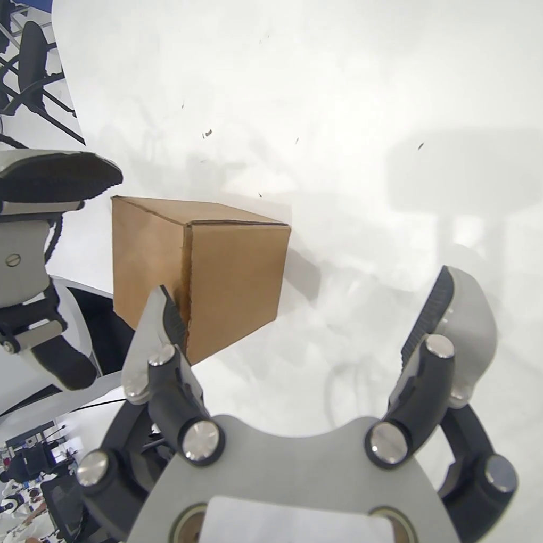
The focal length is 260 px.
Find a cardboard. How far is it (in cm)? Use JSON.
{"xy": [219, 258], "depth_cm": 12.4}
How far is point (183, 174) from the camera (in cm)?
22.7
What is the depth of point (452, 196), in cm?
12.3
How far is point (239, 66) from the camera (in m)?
0.18
